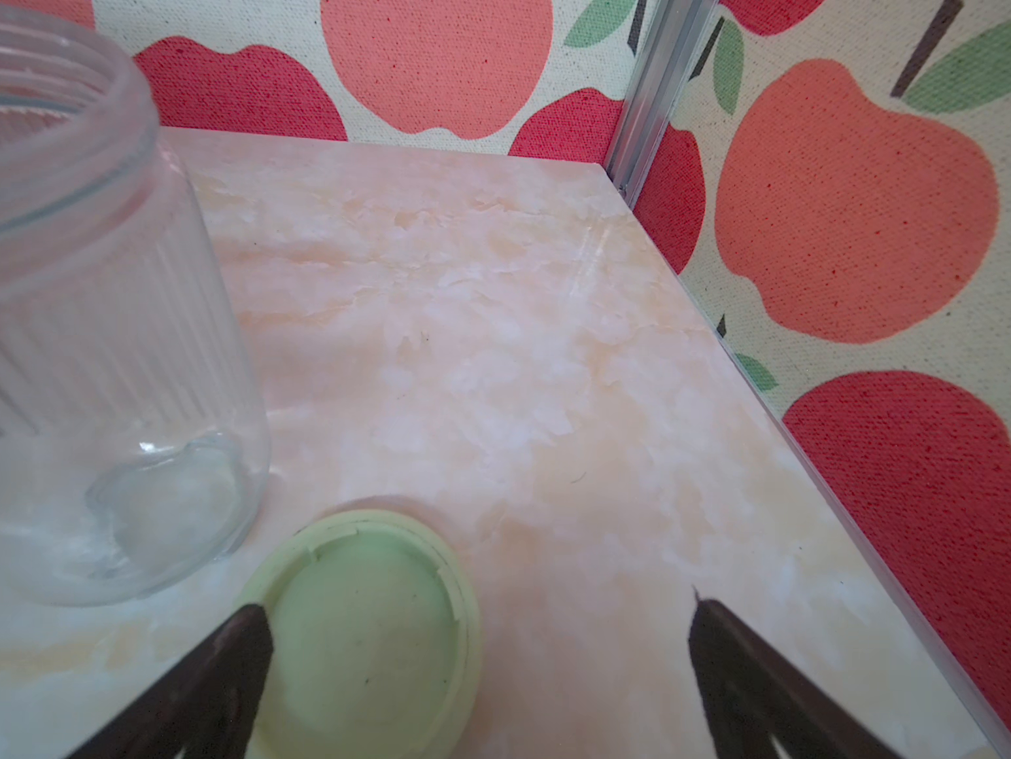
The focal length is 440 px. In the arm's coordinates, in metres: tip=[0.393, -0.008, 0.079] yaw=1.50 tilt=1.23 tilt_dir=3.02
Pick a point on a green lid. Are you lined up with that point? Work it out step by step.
Green lid: pixel (364, 595)
Spot straight below the gripper: (448, 686)
Error right in the picture ≈ -0.031 m
Error up in the picture ≈ 0.025 m
Picture right, in the arm's axes = (cos(yaw), sin(yaw)) = (cos(1.50), sin(1.50)) = (0.071, 0.997)
Picture up, in the arm's axes = (-sin(yaw), cos(yaw)) = (-0.997, 0.071)
Move = error right * picture right + error up * picture up = -0.031 * (0.071, 0.997) + 0.025 * (-0.997, 0.071) = (-0.027, -0.029) m
Goal = tip + move = (0.393, -0.008) + (-0.027, -0.029) = (0.366, -0.037) m
Length of the move = sqrt((-0.027)^2 + (-0.029)^2) = 0.040 m
Lined up (within 0.02 m)? 0.040 >= 0.02, so no
